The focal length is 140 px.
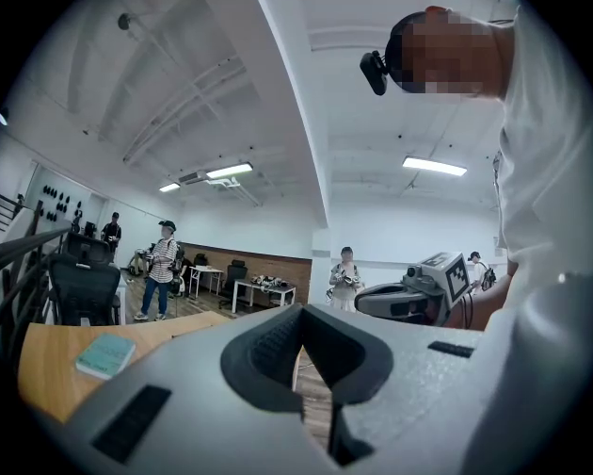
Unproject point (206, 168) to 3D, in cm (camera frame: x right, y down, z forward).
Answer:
(-243.8, -187.0, 326.4)

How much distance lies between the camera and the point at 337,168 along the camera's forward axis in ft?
9.177

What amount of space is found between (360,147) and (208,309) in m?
4.334

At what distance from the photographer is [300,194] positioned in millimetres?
3696

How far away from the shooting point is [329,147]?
2.289 m

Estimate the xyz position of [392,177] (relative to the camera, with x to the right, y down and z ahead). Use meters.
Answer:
(2.117, -1.314, 2.631)

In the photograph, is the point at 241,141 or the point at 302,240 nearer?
the point at 241,141

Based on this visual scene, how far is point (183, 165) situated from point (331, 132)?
12.983 feet

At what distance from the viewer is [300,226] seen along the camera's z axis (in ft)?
11.611

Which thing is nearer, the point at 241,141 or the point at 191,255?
the point at 241,141

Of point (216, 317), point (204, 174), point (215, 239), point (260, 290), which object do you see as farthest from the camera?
point (215, 239)

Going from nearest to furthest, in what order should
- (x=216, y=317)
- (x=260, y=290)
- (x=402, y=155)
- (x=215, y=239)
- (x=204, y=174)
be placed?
(x=216, y=317), (x=402, y=155), (x=204, y=174), (x=260, y=290), (x=215, y=239)

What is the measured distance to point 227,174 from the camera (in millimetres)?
2899

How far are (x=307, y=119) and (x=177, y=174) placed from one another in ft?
15.873

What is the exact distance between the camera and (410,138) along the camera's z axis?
171.4 centimetres

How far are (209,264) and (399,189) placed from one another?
5632 mm

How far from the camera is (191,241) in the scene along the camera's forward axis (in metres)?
4.369

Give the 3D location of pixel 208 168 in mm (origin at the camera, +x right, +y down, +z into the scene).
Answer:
(-2381, -1865, 3270)

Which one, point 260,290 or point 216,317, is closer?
point 216,317

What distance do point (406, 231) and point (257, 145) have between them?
12.302 ft

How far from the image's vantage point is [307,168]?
4.263 ft

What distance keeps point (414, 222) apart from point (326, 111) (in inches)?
118.76

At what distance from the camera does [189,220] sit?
180.52 inches
